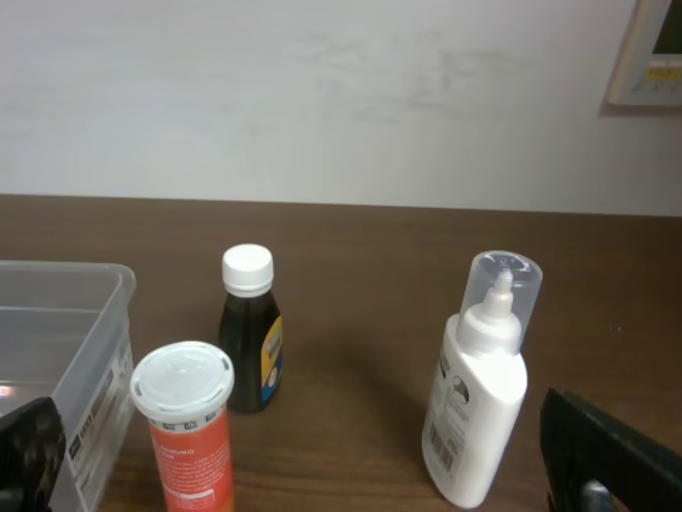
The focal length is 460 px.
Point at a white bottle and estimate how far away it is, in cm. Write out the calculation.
Location: (480, 374)
Endpoints: (438, 369), (526, 389)
Size in pixels = √((526 - 438)² + (389 - 369)²) = 90 px
True size ≈ 4.1 cm
Depth = focal length × true size / size in pixels = 460 × 4.1 / 90 = 21.0 cm
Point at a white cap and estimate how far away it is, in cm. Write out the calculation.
Location: (247, 263)
Endpoints: (247, 245), (247, 296)
Size in pixels = 296 - 245 = 51 px
True size ≈ 3.1 cm
Depth = focal length × true size / size in pixels = 460 × 3.1 / 51 = 28.0 cm
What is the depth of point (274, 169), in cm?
60.4
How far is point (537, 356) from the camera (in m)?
0.36
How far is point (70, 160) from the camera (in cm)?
61.4
